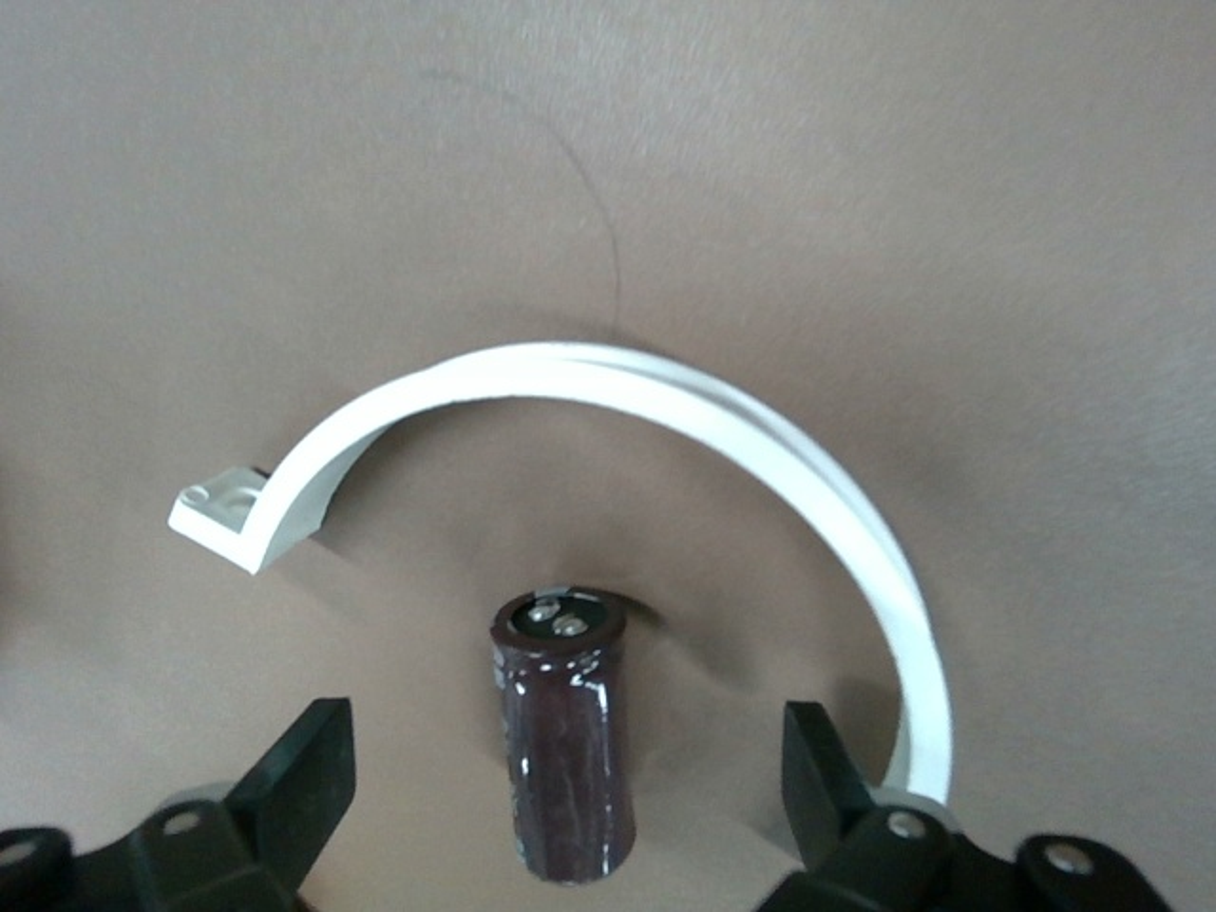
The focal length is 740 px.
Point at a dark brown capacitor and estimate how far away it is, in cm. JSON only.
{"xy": [565, 741], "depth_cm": 15.8}
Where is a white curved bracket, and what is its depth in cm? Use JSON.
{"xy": [631, 388], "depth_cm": 13.2}
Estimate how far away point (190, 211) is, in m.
0.170
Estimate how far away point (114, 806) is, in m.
0.246
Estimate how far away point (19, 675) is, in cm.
23.8
